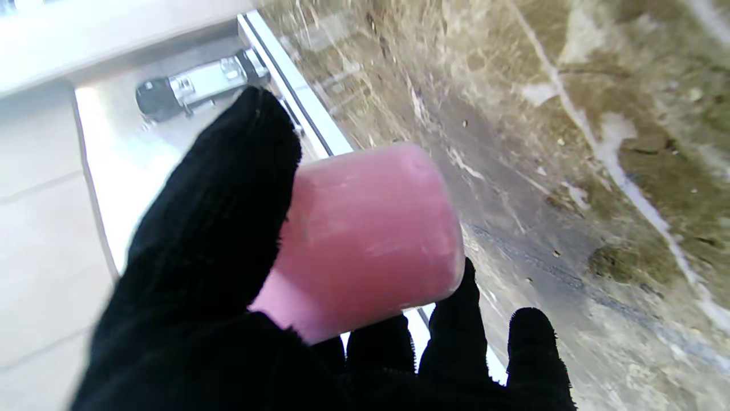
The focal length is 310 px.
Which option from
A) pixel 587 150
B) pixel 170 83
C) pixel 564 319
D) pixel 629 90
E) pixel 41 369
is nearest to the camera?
pixel 629 90

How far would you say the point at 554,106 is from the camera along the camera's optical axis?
4.59 inches

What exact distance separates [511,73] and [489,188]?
0.071 metres

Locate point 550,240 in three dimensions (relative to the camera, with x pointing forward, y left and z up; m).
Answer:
(0.157, -0.091, -0.015)

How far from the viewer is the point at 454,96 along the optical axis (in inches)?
6.51

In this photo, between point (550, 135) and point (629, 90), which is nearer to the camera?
point (629, 90)

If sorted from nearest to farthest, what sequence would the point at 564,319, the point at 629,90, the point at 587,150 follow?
the point at 629,90, the point at 587,150, the point at 564,319

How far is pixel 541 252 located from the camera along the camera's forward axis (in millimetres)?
167

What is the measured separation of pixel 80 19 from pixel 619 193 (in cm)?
92.9

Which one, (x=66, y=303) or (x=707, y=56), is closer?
(x=707, y=56)

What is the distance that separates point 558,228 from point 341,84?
237mm

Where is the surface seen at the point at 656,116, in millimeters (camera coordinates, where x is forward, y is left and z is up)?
(88, -82, 27)

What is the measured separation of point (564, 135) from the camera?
0.118 metres

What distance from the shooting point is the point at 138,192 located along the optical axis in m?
0.474

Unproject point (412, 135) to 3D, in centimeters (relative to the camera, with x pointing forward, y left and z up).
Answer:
(23.3, -3.2, 5.6)

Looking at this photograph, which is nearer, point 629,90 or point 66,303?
point 629,90

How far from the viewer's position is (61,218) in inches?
17.87

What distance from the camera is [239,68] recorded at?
1.965ft

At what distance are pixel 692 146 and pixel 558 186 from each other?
0.051 m

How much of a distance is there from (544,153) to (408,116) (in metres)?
0.110

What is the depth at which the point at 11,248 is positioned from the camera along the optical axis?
1.427ft

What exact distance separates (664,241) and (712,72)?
0.186ft

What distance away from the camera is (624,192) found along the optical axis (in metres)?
0.108
